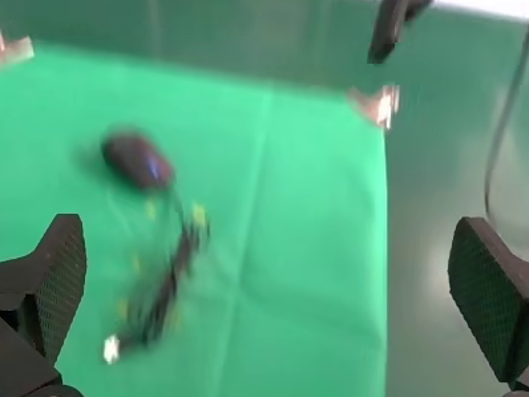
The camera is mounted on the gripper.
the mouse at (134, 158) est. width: 2in
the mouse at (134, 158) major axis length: 4in
